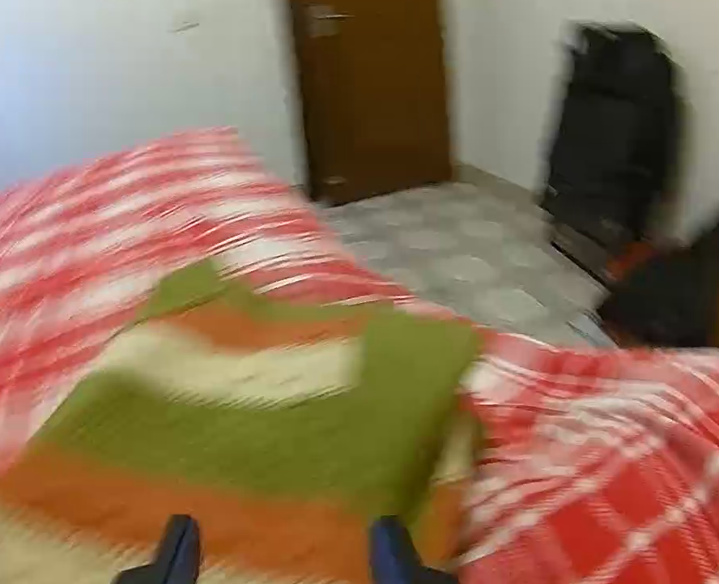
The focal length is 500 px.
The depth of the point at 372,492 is 17 cm.
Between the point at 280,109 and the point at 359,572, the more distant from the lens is the point at 280,109.
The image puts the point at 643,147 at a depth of 144 cm.
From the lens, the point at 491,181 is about 265 cm away.
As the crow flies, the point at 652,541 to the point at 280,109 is 249 cm.
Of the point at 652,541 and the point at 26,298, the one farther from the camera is the point at 26,298.
